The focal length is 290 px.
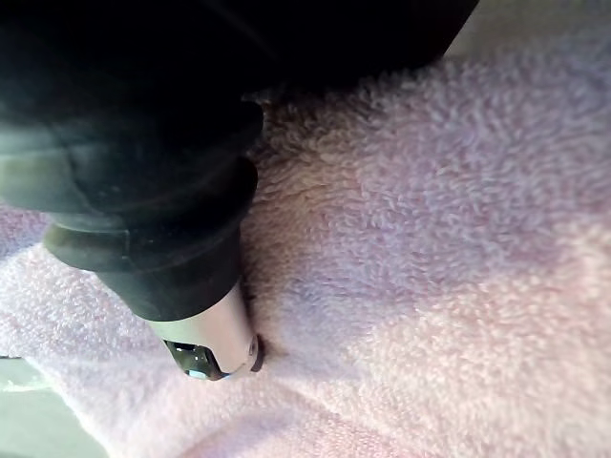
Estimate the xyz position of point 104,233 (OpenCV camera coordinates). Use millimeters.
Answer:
(-43, -2, 65)

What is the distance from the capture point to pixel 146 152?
49mm

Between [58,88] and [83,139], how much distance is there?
0.011 m

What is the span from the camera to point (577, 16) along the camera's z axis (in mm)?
83

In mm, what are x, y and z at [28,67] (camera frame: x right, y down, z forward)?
(-36, -23, 38)

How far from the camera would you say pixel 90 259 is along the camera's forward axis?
0.068m

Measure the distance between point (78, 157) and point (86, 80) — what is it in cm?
1.2

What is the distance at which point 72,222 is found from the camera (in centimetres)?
6.3

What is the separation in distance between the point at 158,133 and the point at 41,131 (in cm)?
1.8

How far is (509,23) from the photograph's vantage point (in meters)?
0.085

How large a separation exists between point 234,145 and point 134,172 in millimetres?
22

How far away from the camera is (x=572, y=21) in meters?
0.084

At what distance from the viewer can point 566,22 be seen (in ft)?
0.275

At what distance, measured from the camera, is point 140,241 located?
0.064 meters

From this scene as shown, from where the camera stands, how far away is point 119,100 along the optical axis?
0.148 ft

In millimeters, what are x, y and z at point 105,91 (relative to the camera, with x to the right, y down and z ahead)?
(-29, -23, 43)
